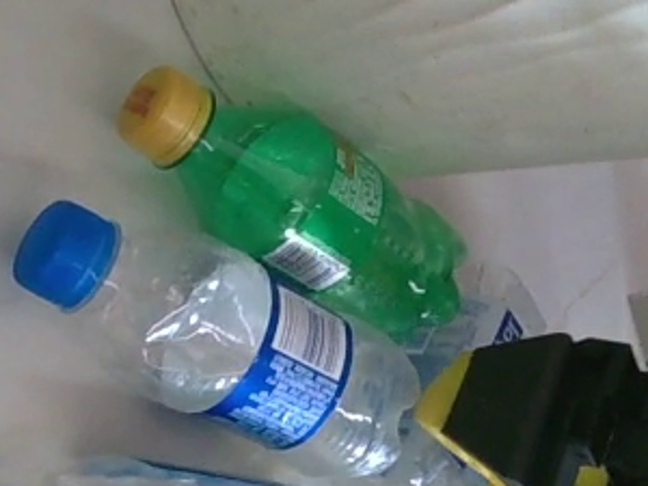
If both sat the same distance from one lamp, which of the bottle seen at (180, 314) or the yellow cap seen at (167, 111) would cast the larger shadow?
the bottle
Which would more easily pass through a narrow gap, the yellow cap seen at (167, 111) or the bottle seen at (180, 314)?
the yellow cap
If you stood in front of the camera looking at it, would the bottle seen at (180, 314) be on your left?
no
